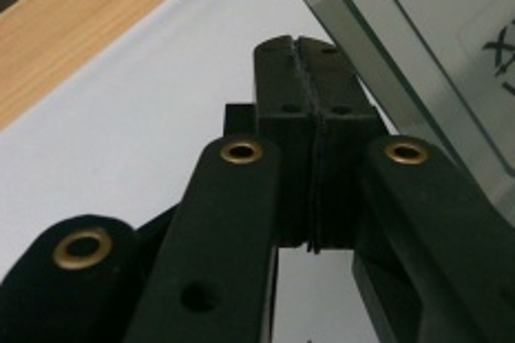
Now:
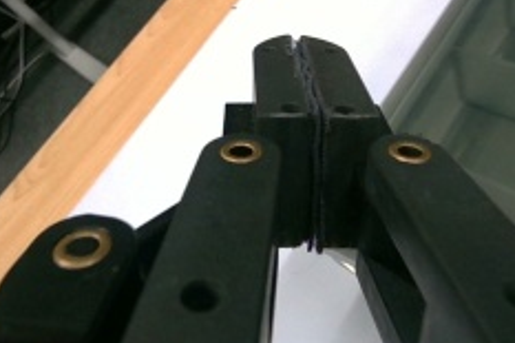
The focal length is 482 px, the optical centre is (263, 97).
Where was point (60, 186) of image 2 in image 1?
[14, 75]
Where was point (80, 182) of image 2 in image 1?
[43, 77]
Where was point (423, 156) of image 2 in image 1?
on the gripper
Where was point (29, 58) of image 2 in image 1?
out of view
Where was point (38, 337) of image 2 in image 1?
on the gripper
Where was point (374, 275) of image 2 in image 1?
on the gripper
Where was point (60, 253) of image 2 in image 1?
on the gripper
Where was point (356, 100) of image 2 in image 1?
on the gripper
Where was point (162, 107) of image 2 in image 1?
out of view
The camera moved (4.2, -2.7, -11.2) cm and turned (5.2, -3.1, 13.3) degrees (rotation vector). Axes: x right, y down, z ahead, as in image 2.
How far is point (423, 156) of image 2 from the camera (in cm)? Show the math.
Same point in image 1: it moves with the camera, so can't triangulate
Estimated depth ≈ 7.8 cm
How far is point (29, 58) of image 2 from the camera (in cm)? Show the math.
Same point in image 1: out of view, so can't triangulate
Estimated depth ≈ 175.4 cm
